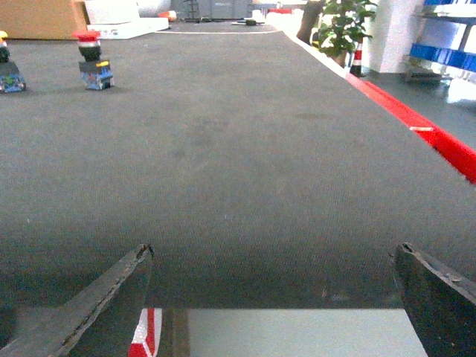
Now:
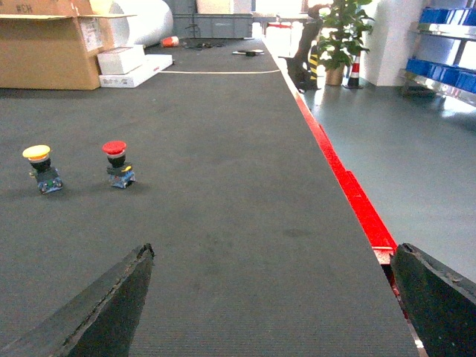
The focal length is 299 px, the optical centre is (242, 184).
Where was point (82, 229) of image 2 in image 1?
[41, 113]
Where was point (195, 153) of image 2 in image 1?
[187, 72]
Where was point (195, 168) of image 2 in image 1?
[186, 79]
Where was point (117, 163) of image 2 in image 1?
[90, 56]
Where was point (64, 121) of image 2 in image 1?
[42, 55]
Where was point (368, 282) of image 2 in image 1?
[408, 151]
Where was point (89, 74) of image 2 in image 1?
[75, 21]
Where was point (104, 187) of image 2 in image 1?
[76, 90]
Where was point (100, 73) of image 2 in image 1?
[88, 22]
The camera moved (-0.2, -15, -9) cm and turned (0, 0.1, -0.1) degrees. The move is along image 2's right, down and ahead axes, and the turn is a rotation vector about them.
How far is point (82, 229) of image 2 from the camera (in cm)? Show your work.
In image 1: (41, 113)
Lens distortion: small
Without the rotation = (41, 113) rotated by (0, -0.1, 0.1) degrees = (40, 113)
Parallax in y = 113 - 229 = -116 px
Pixels from centre = 113 - 184 = -71 px
Depth = (focal length · move down - pixels from centre · move ahead) / parallax = (299 · (-15) - (-71) · (-9)) / (-116) = (-4485 - 639) / (-116) = -5124 / (-116) = 44.2 cm
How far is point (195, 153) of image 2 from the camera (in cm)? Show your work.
In image 1: (187, 72)
Lens distortion: small
Without the rotation = (187, 72) rotated by (0, -0.1, 0.1) degrees = (187, 72)
Parallax in y = 72 - 153 = -81 px
Pixels from centre = 72 - 184 = -112 px
Depth = (focal length · move down - pixels from centre · move ahead) / parallax = (299 · (-15) - (-112) · (-9)) / (-81) = (-4485 - 1008) / (-81) = -5493 / (-81) = 67.8 cm
